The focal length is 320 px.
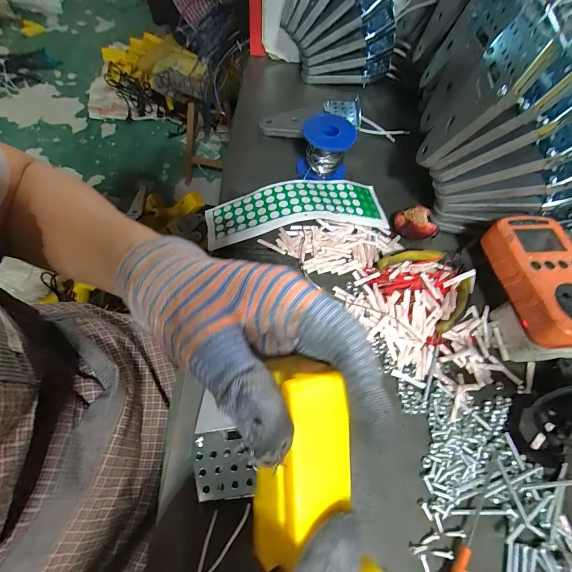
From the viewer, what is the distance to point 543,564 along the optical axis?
0.758 ft

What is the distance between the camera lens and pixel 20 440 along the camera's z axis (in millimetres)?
206

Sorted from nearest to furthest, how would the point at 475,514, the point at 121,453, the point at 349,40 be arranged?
the point at 475,514 < the point at 121,453 < the point at 349,40

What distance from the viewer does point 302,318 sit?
13.2 cm

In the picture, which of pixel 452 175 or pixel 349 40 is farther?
pixel 349 40

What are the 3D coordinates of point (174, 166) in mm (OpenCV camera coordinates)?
(-504, -542, 1424)

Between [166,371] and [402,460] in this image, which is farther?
[166,371]

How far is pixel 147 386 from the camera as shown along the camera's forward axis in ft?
1.236

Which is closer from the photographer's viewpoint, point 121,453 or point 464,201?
point 121,453

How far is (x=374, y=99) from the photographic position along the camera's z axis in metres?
0.512

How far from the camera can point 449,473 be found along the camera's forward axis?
0.256 metres

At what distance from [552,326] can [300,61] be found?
1.725 feet

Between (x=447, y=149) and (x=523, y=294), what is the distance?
0.156 m

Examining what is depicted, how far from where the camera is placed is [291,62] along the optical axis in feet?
1.776

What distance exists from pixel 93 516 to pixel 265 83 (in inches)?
22.98

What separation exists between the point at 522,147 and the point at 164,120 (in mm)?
1722

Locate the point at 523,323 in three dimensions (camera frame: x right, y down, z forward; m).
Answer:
(0.224, 0.035, 0.297)

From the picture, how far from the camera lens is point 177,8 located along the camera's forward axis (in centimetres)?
84.4

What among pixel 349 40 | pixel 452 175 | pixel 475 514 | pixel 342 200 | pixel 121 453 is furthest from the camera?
pixel 349 40

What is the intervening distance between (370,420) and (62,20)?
267.7 centimetres

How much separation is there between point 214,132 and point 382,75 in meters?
1.317

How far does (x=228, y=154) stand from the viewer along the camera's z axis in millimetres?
430

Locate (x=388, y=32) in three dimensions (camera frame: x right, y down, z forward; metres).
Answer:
(0.154, -0.380, 0.473)
